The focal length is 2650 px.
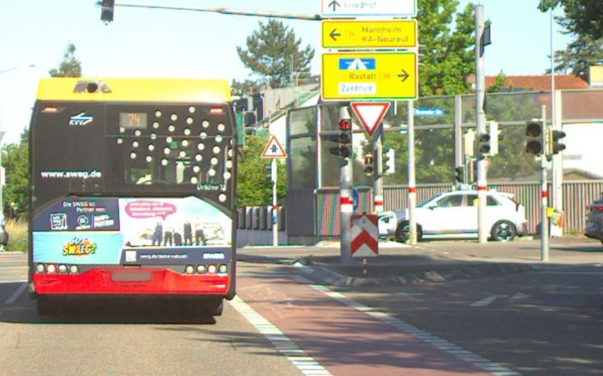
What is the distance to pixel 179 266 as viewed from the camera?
3211 centimetres

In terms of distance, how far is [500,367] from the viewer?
25.5 metres

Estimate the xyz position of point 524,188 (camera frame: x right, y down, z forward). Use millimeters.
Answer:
(6284, 20, 75124)

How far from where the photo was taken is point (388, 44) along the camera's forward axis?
55.3 m

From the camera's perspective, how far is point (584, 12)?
123 ft

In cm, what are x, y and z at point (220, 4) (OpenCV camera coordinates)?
(-169, -382, 5539)

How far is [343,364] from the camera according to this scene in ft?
83.3

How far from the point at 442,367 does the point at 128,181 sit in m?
7.78

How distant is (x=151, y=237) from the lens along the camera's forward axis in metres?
32.0

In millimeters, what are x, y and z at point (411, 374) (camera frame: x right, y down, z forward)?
(1004, 1693, 24219)

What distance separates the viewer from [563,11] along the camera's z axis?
121 feet

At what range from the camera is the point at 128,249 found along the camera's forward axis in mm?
32041

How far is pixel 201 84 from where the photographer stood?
32.2m
